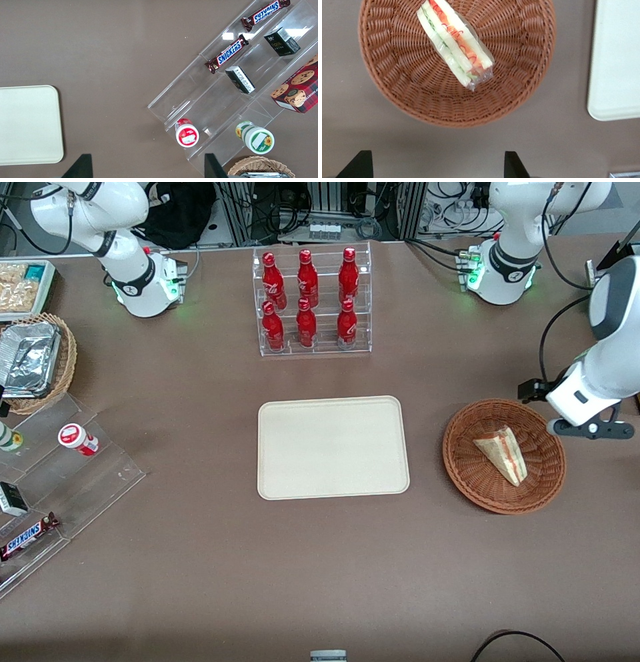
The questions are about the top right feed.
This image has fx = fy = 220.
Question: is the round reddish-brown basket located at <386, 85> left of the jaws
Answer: Yep

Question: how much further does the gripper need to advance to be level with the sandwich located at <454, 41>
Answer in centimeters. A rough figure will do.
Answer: 14 centimeters

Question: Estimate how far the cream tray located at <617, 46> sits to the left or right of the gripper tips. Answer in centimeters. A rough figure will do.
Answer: 29 centimeters to the right

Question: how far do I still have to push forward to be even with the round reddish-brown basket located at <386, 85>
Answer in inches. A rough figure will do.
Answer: 8 inches

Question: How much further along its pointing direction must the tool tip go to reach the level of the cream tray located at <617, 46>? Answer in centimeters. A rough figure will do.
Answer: 23 centimeters

